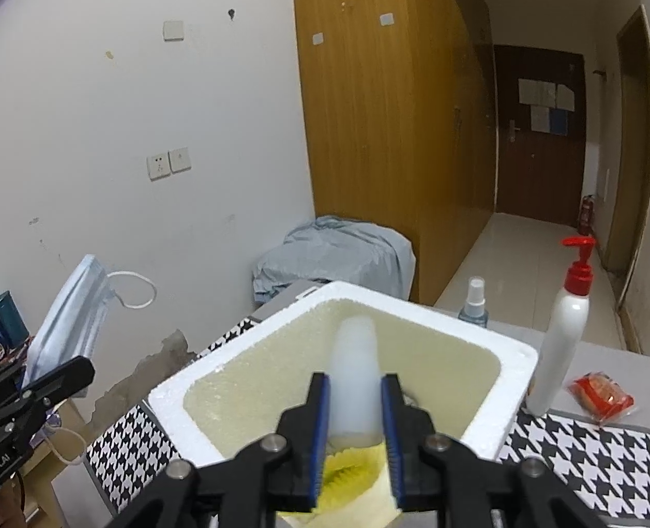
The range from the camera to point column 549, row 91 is 2.42 m.
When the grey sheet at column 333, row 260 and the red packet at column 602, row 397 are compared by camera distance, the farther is the grey sheet.
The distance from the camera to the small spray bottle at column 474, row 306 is 0.31 m.
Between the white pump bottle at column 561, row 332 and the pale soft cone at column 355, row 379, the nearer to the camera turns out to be the pale soft cone.
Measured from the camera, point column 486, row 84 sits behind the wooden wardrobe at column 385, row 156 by 1.04 m.
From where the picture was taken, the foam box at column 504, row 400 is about 0.13 m away.
